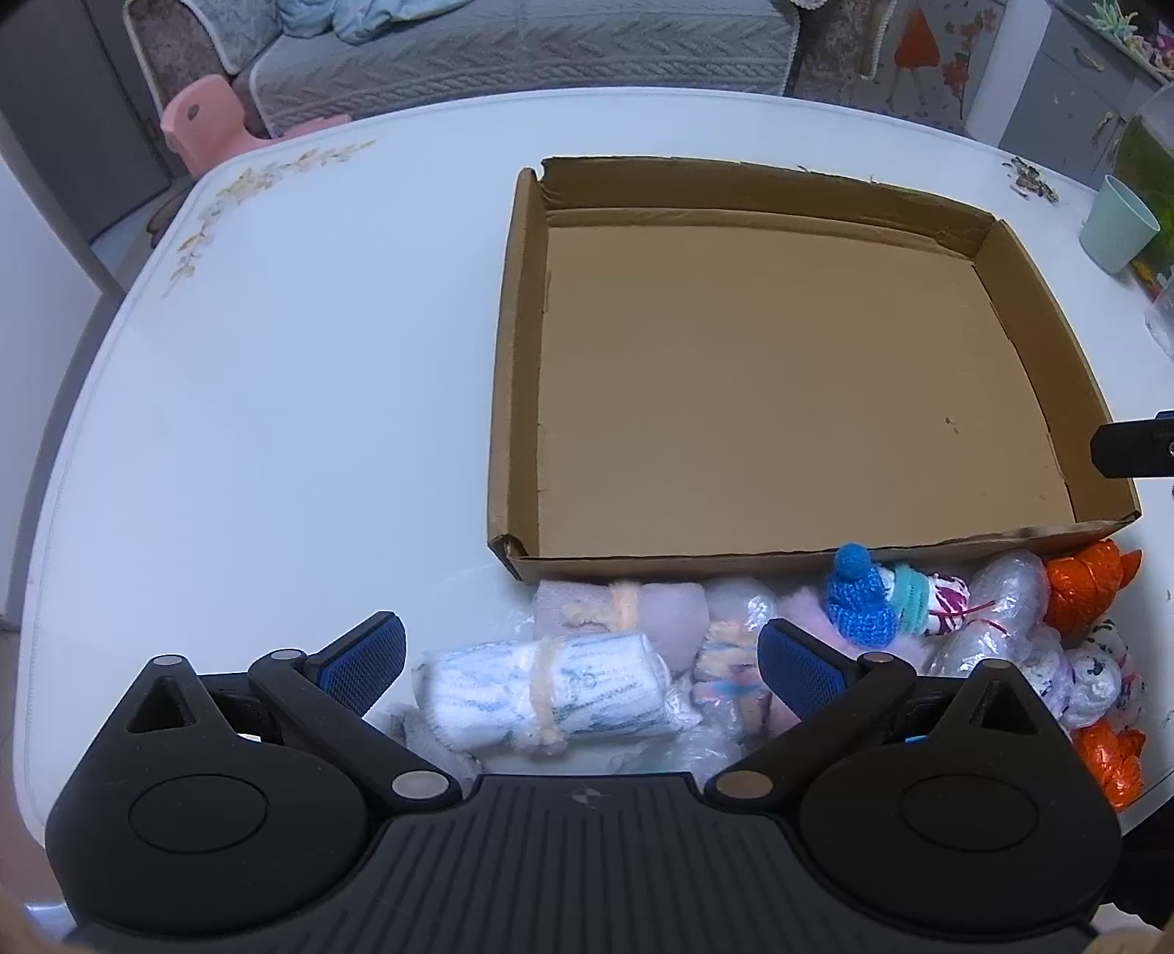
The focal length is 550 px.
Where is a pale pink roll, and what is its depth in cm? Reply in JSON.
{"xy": [660, 609], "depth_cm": 19.3}
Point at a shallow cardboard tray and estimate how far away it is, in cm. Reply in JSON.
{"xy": [517, 352], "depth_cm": 22.2}
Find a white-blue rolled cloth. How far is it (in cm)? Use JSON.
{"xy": [543, 694], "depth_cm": 16.2}
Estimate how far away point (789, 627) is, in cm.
12.5
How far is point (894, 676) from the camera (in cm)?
8.5
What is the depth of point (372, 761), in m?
0.07
